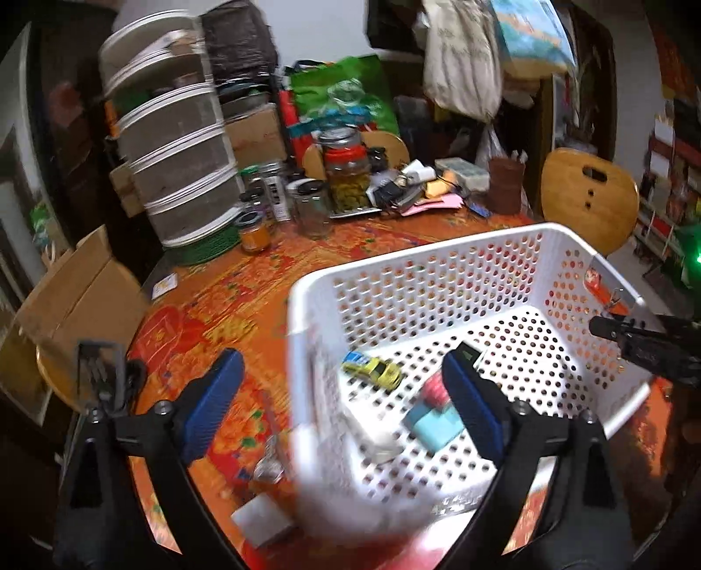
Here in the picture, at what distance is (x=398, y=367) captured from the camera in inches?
10.22

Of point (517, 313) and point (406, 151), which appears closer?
point (517, 313)

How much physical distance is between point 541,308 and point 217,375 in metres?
0.366

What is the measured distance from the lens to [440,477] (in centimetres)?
17.4

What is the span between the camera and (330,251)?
19.74 inches

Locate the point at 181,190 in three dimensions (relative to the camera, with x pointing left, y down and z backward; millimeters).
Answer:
(332, -178, -465)

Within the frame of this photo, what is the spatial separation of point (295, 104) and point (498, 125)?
799mm

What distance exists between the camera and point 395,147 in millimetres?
915

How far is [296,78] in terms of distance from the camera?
855 mm

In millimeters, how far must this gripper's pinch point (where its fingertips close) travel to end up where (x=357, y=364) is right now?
150

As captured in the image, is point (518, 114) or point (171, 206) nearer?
point (171, 206)

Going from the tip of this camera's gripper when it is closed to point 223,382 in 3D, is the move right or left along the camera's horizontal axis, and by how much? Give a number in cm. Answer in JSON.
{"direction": "left", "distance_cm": 4.5}

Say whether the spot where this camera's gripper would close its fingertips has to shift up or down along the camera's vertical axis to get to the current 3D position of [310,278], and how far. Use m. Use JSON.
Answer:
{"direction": "up", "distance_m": 0.033}

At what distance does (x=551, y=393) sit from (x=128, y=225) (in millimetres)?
1427

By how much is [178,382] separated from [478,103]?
0.956 metres

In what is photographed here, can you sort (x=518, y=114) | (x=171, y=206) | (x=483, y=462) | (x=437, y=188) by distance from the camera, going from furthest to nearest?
(x=518, y=114), (x=437, y=188), (x=171, y=206), (x=483, y=462)

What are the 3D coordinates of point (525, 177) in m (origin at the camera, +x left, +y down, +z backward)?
(-0.749, -0.402, -0.863)

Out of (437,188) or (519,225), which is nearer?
(519,225)

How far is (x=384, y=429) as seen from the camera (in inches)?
8.83

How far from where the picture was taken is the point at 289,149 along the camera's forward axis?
0.943 m

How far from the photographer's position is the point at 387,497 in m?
0.170

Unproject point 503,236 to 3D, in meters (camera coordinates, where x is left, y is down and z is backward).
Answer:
(-0.167, -0.042, -0.243)

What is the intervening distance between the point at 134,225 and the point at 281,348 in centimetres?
106.6

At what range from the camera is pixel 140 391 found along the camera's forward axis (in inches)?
11.70

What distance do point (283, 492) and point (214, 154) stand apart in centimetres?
59.5

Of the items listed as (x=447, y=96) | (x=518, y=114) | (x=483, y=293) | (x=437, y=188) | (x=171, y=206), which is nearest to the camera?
(x=483, y=293)

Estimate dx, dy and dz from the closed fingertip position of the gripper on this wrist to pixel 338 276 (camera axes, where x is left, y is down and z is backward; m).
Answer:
(0.004, -0.035, -0.113)
